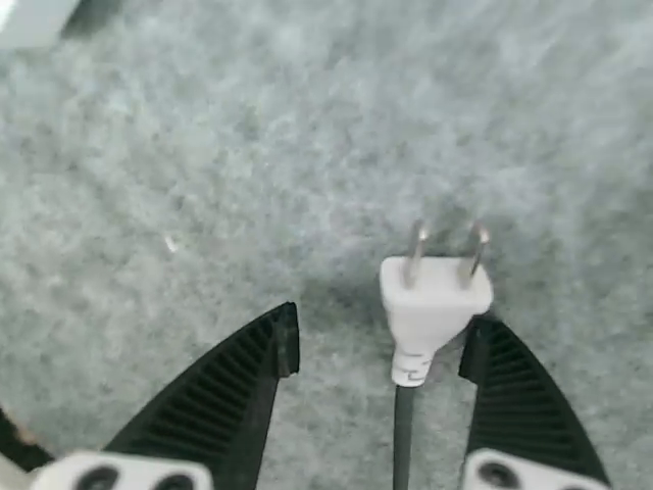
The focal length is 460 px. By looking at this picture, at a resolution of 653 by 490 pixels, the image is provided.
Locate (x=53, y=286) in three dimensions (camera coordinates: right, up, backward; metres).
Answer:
(-0.081, -0.014, -0.141)

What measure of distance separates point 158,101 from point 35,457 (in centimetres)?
16.4

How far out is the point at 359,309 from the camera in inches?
5.08

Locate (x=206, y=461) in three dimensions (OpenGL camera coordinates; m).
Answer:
(-0.020, -0.038, -0.080)

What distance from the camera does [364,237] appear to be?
0.384 ft

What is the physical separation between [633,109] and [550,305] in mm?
50

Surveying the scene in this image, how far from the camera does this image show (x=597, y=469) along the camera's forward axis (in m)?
0.077

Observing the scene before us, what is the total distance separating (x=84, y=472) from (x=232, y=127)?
73 millimetres

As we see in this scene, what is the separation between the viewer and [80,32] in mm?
101

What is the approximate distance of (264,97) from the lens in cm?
10.2

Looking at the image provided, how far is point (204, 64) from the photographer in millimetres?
100

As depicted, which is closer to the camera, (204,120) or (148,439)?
(148,439)

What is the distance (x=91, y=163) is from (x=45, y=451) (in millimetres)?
138

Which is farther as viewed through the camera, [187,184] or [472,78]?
[187,184]

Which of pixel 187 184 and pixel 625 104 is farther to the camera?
pixel 187 184

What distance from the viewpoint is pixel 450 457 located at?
0.152m

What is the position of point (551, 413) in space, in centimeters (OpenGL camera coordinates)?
(4.4, -3.3, -8.8)

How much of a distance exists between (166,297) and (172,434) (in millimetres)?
59

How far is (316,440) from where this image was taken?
16.0 centimetres

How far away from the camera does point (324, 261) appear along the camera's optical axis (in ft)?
0.402

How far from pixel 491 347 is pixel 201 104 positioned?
0.087 meters
